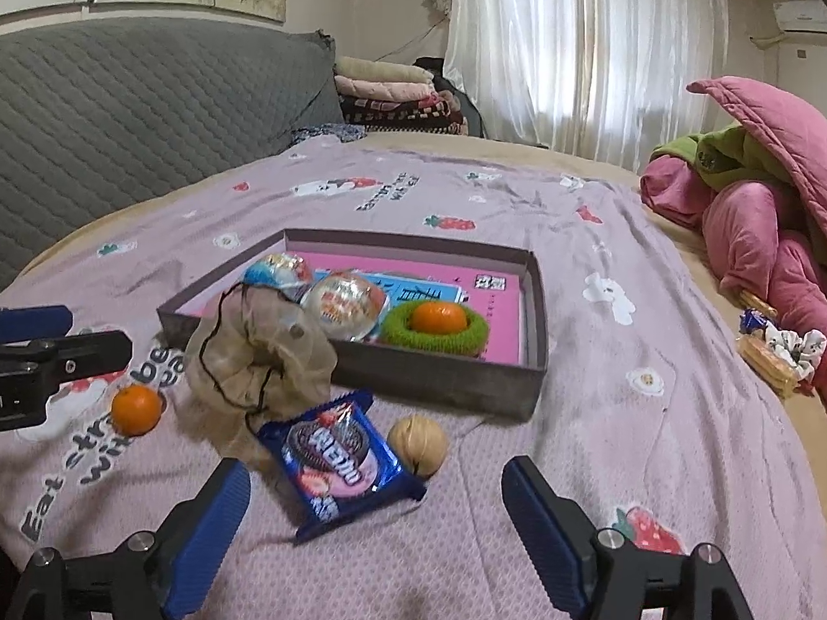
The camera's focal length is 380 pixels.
Q: Can you estimate how wide the walnut at (418, 436) actually is? No need to be exact. Spell it out.
A: Three centimetres.
Q: From this vantage point, how far off is the dark tray at (445, 385)? No need to be exact. Spell it out.
A: Twenty-three centimetres.
Q: What's the z-distance of the blue Oreo packet at (339, 462) from the camera? No need to be exact. Spell it out.
A: Eighteen centimetres.
